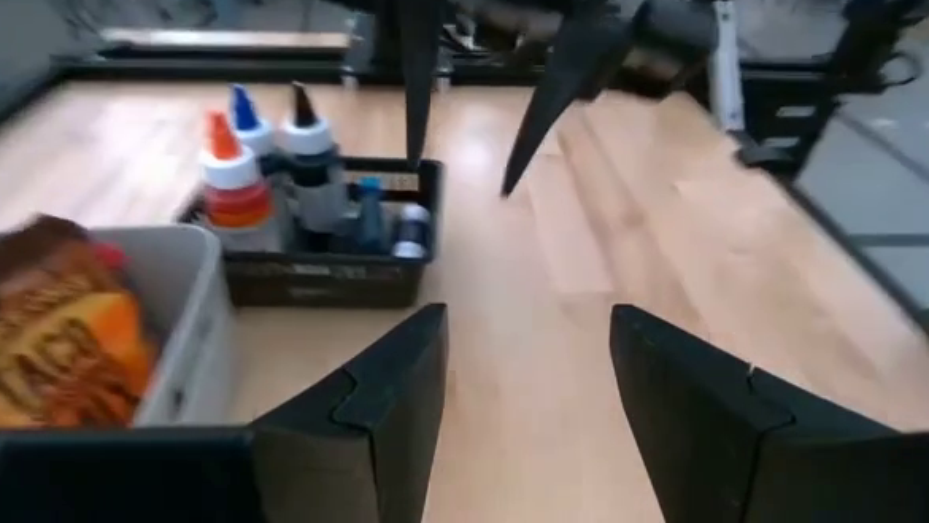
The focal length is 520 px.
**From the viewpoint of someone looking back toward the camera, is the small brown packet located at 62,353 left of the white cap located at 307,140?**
no

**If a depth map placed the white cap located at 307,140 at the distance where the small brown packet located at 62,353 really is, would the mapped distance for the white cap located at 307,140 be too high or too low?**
too low

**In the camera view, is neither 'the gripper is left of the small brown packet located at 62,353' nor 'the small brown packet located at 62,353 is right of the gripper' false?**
no

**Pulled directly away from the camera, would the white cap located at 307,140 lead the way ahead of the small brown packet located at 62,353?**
yes

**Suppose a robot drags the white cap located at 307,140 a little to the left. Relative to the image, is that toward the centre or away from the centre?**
away from the centre

